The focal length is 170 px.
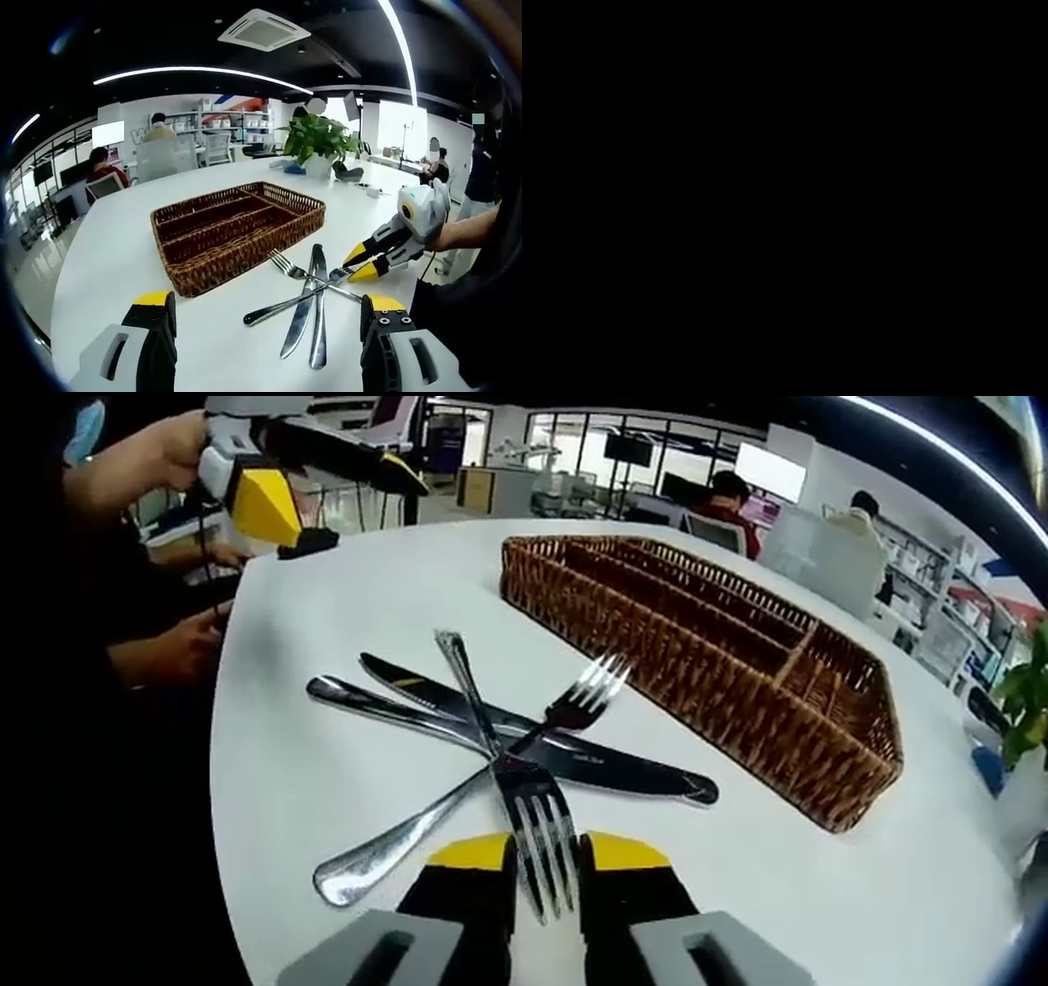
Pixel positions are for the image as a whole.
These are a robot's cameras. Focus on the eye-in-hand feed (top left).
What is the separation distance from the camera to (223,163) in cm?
280.6

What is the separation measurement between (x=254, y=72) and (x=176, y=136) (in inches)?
146.91

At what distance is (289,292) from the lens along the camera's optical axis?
0.750ft

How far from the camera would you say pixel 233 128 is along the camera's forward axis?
4.05 m

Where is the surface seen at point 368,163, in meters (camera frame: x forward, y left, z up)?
(1.493, -0.992, 0.491)

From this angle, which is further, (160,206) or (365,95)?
(365,95)

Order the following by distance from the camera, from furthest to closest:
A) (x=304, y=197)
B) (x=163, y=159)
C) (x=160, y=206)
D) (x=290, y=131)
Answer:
(x=163, y=159) → (x=290, y=131) → (x=160, y=206) → (x=304, y=197)

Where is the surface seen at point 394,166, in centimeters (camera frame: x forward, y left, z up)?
(261.2, -239.4, 85.7)

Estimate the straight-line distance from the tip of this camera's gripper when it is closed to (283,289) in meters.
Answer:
0.13

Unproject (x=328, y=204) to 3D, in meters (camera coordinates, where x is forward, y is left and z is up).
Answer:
(0.515, -0.183, 0.021)

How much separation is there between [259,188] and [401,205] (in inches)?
16.49

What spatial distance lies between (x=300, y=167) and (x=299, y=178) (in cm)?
12.2

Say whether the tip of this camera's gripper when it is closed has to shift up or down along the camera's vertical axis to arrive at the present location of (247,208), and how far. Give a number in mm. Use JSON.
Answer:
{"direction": "up", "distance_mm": 60}

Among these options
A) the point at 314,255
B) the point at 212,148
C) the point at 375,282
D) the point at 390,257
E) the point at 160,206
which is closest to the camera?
the point at 390,257

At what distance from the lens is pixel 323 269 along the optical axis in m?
0.27

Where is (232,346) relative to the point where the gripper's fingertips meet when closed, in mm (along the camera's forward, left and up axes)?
(27, 41, -107)

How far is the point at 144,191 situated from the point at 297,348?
83.5 cm

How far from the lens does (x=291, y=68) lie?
10.467 feet

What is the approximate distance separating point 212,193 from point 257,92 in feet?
17.71

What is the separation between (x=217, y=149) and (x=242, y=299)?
2847 mm

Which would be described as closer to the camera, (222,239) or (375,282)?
(375,282)

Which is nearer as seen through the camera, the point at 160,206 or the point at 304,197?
the point at 304,197

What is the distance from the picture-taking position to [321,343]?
0.15 meters

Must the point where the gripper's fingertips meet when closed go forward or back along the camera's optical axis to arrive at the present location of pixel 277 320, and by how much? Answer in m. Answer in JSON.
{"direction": "forward", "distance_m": 0.064}

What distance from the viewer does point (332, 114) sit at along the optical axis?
4.35 meters

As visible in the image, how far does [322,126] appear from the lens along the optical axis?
66.4 cm

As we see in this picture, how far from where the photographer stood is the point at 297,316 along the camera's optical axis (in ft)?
0.63
